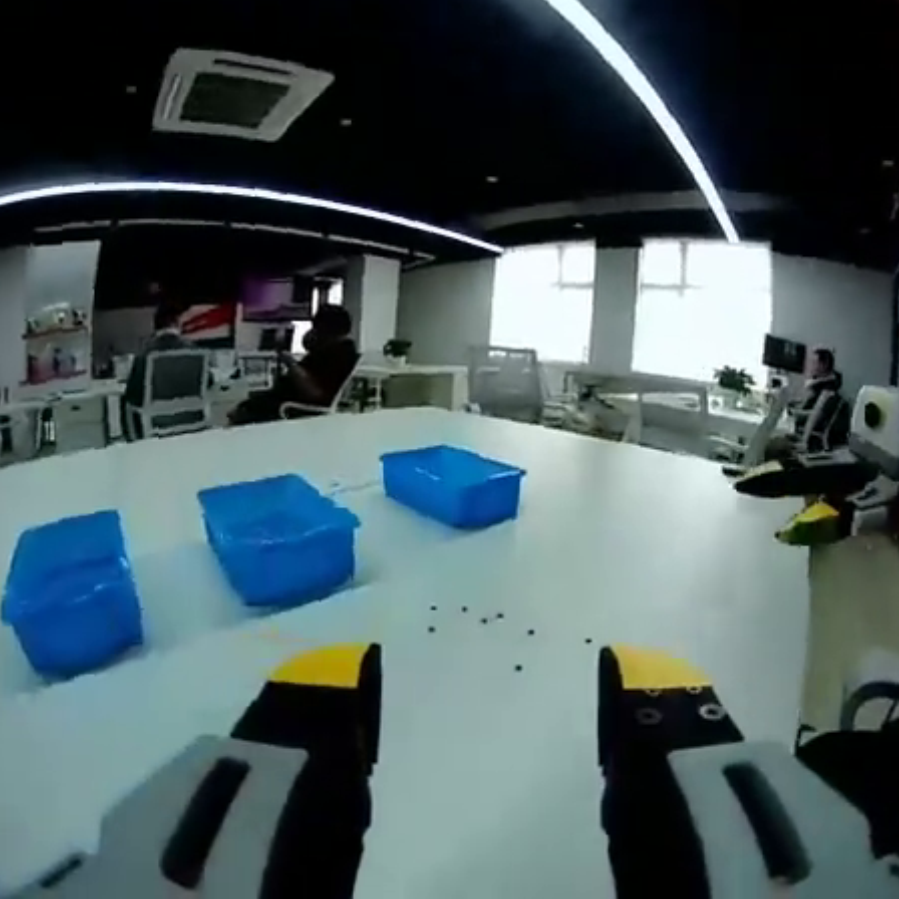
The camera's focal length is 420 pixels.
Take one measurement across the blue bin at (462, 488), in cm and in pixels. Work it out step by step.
True span ≈ 18.8 cm
Edge pixels: (382, 462), (517, 507)
Apparent span = √((517 − 382)² + (507 − 462)²) = 142 px
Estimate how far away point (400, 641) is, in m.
0.275
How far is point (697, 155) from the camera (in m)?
2.030
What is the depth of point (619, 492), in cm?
63.2
